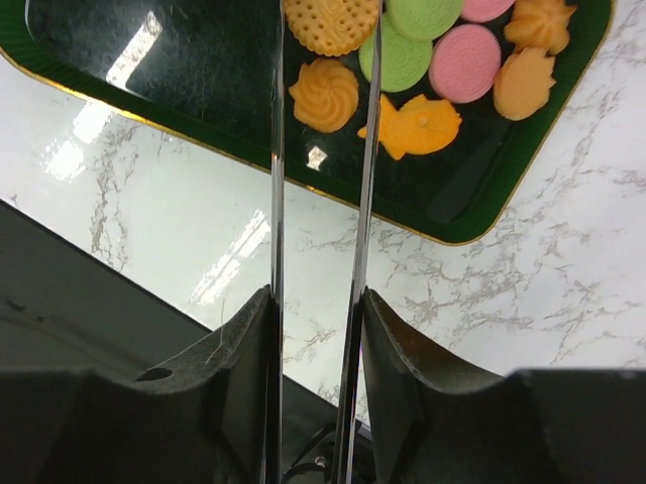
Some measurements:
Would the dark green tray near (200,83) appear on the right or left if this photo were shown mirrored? right
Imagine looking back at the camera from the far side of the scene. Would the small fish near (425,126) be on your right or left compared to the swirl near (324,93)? left
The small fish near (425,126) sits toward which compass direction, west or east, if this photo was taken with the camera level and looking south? west
